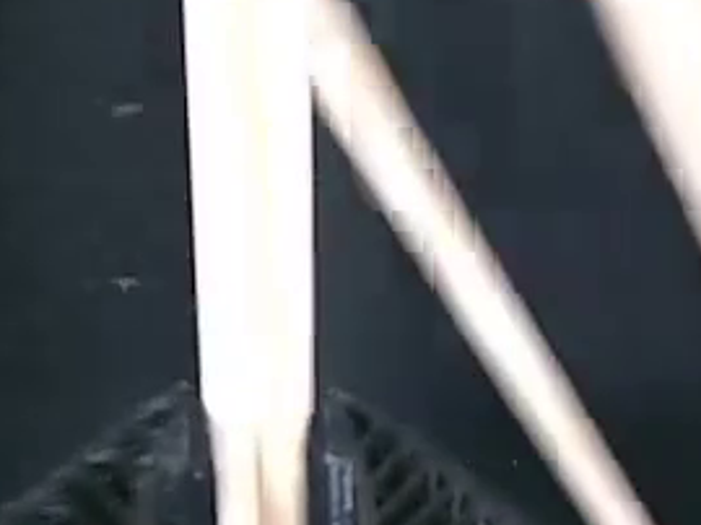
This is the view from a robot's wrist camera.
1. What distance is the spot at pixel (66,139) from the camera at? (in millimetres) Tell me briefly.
From the lens, the spot at pixel (66,139) is about 160 mm away.
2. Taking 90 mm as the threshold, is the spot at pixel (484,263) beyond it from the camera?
Yes
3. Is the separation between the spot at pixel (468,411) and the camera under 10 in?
Yes
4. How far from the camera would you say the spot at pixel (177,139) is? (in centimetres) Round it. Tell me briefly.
From the viewpoint of this photo, the spot at pixel (177,139) is 16 cm away.
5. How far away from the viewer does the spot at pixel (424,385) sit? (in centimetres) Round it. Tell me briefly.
From the lens, the spot at pixel (424,385) is about 17 cm away.
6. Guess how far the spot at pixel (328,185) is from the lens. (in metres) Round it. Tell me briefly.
Measured from the camera, the spot at pixel (328,185) is 0.16 m away.
